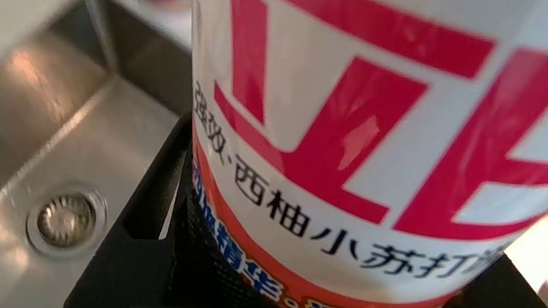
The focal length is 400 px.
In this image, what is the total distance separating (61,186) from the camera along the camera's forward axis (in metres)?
0.613

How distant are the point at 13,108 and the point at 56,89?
67 millimetres

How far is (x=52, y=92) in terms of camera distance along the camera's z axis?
55.0 centimetres

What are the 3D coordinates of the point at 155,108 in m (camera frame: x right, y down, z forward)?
(-0.206, -0.080, 0.684)

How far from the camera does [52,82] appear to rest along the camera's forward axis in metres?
0.539

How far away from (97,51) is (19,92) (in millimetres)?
135

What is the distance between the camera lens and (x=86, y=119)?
65.5cm

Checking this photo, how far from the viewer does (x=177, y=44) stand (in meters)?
0.494

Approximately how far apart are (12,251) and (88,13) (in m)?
0.363

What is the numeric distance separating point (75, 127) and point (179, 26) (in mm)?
282

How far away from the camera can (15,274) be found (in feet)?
1.836

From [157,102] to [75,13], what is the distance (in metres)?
0.210

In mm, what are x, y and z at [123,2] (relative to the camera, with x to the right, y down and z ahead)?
(-191, -193, 493)

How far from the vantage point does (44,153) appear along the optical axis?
0.612 m

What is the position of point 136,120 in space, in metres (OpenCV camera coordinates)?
(-0.236, -0.057, 0.672)

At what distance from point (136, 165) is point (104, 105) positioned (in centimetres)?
12.3

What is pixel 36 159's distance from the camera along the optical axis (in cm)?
60.3

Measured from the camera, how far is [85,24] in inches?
20.87
